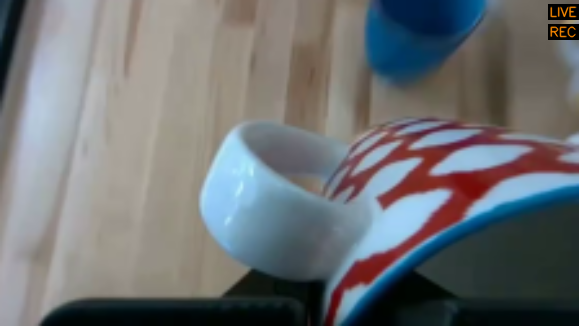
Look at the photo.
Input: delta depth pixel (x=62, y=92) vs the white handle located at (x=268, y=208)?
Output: approximately 30.3 cm
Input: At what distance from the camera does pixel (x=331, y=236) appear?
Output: approximately 7.2 cm
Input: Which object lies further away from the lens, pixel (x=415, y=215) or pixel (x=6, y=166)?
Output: pixel (x=6, y=166)
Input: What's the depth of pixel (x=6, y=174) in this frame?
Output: approximately 35.9 cm
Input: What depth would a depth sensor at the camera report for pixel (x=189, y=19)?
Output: approximately 38.4 cm
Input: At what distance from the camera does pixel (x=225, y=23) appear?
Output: approximately 38.0 cm
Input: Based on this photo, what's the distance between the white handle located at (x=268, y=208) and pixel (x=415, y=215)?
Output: approximately 3.0 cm
